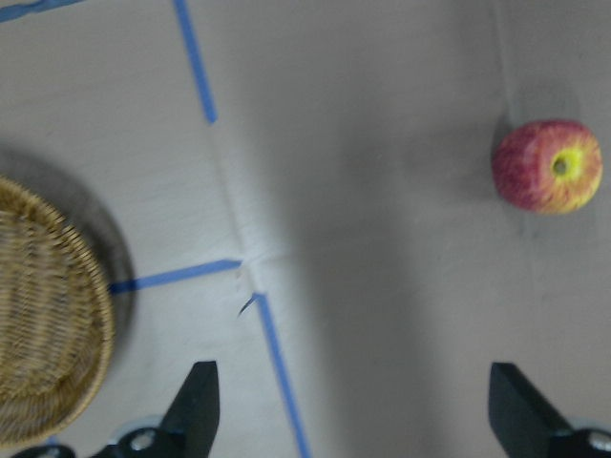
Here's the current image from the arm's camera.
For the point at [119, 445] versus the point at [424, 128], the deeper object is the point at [424, 128].
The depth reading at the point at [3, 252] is 39.9 centimeters.
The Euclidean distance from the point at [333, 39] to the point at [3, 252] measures 35.2 centimeters.
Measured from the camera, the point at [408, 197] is 41.0 centimeters away.
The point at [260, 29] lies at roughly 37.7 centimeters from the camera.
